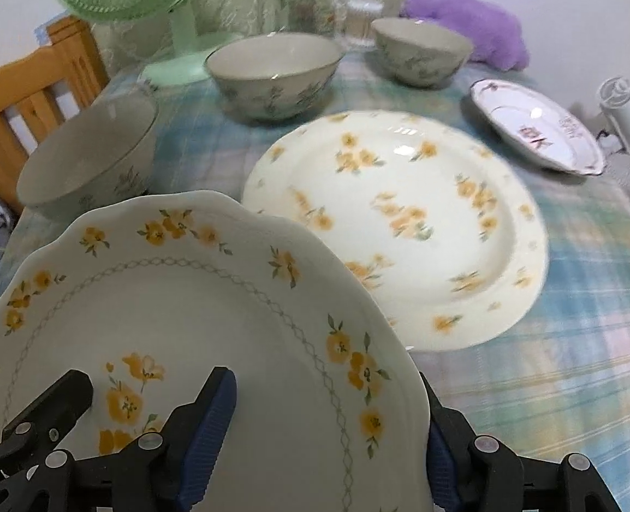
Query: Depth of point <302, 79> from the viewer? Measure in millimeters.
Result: Point <302, 79> lies at roughly 245mm from the camera.
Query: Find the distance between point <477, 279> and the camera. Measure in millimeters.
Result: Looking through the camera, point <477, 279> is about 190mm away.
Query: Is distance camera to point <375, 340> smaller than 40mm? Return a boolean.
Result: False
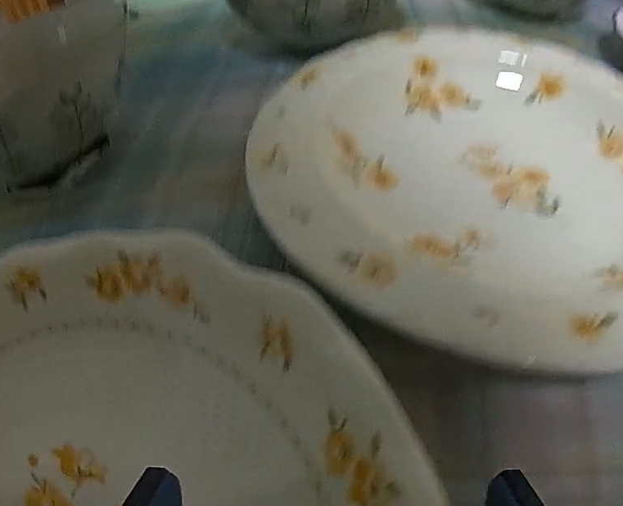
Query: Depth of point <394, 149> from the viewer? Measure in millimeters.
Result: Point <394, 149> lies at roughly 219mm from the camera.
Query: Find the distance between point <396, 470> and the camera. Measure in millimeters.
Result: Looking through the camera, point <396, 470> is about 103mm away.
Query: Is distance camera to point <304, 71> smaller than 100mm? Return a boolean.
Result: False
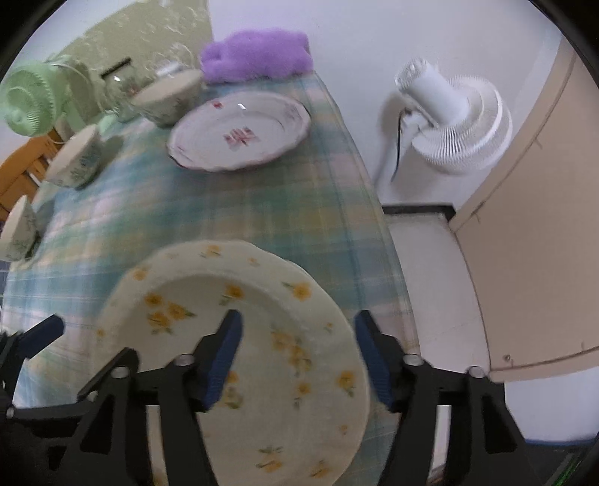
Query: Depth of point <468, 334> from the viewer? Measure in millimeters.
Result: Point <468, 334> lies at roughly 839mm from the camera.
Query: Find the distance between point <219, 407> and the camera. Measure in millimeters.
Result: Looking through the camera, point <219, 407> is about 139mm away.
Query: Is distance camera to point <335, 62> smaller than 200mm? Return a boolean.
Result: False
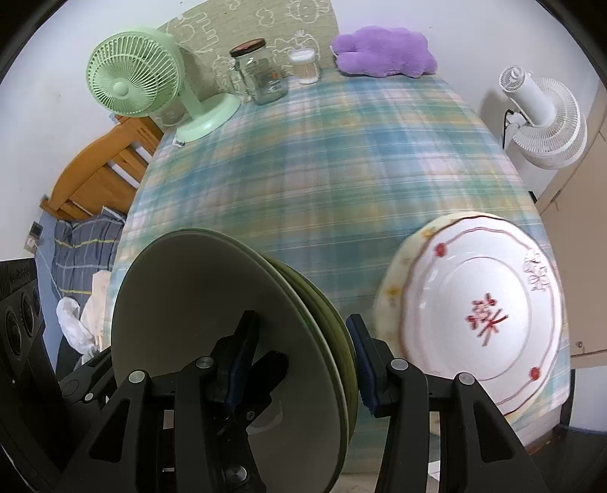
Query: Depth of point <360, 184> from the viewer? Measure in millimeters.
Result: Point <360, 184> lies at roughly 271mm from the camera.
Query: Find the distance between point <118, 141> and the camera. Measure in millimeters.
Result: Looking through the camera, point <118, 141> is about 497mm away.
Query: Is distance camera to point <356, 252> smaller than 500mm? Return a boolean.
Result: True
